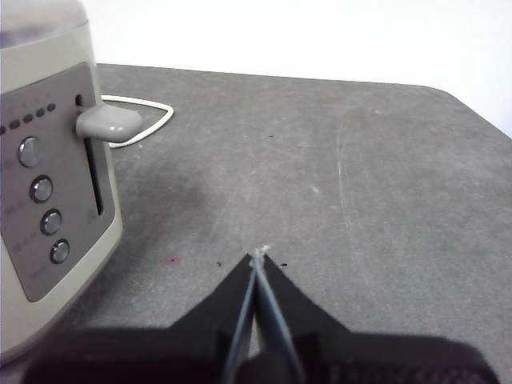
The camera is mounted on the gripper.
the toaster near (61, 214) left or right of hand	left
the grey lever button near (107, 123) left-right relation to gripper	left
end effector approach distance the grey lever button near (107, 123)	7.3 centimetres
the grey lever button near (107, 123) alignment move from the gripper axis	left by 8.0 centimetres, up by 3.7 centimetres
